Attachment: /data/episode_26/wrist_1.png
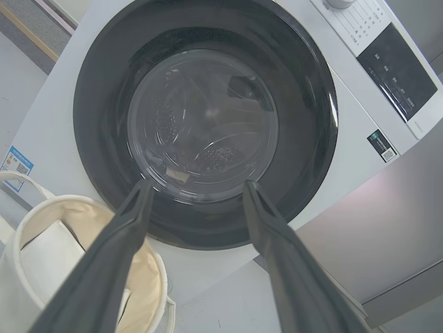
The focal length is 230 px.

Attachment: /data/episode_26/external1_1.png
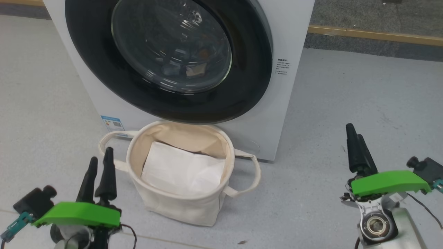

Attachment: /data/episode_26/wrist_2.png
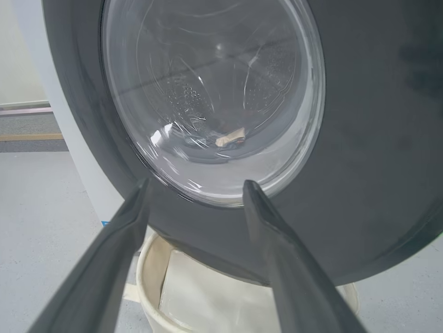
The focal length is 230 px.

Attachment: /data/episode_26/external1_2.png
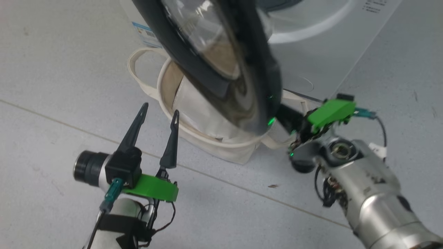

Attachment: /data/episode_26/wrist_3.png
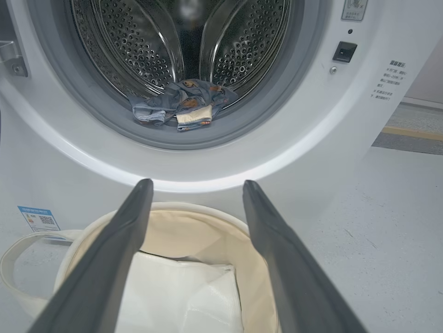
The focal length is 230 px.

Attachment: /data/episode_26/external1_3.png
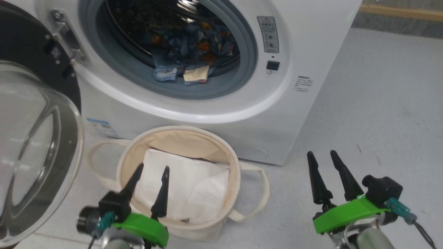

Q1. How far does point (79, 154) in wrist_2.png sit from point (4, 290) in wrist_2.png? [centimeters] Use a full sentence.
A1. Going straight from point (4, 290) in wrist_2.png to point (79, 154) in wrist_2.png covers 50.2 cm.

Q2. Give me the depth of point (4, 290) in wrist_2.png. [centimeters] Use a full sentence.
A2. From where the picture was taken, point (4, 290) in wrist_2.png is about 57.2 cm away.

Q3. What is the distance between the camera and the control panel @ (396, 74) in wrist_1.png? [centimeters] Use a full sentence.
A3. Judging by eye, the control panel @ (396, 74) in wrist_1.png is 33.9 cm from the camera.

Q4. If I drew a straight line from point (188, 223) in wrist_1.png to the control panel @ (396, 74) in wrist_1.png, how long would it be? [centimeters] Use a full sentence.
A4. The segment joining point (188, 223) in wrist_1.png and the control panel @ (396, 74) in wrist_1.png has a length of 43.2 cm.

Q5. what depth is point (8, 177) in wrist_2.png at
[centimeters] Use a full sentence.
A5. Measured from the camera, point (8, 177) in wrist_2.png is 104.3 cm away.

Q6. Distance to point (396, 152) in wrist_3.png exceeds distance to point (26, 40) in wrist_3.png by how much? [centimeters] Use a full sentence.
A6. The difference in camera distance, point (396, 152) in wrist_3.png minus point (26, 40) in wrist_3.png, is 94.6 cm.

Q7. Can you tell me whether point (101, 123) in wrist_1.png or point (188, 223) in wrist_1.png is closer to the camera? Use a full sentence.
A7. Comparing how far point (101, 123) in wrist_1.png and point (188, 223) in wrist_1.png are from the camera, the nearer is point (101, 123) in wrist_1.png.

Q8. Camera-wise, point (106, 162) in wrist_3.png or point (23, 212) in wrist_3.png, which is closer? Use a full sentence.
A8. Comparing point (106, 162) in wrist_3.png and point (23, 212) in wrist_3.png, the smaller distance from the camera belongs to point (106, 162) in wrist_3.png.

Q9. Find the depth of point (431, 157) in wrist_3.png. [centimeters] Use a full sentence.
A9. Judging by eye, point (431, 157) in wrist_3.png is 121.5 cm from the camera.

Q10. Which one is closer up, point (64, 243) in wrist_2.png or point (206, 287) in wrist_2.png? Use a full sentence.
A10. Of point (64, 243) in wrist_2.png and point (206, 287) in wrist_2.png, the shallower in depth is point (206, 287) in wrist_2.png.

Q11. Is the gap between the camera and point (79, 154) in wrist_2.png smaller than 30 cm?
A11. no

